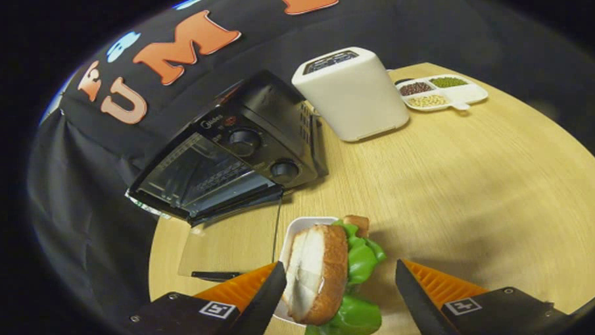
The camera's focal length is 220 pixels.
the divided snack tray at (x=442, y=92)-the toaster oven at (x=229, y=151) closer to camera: the toaster oven
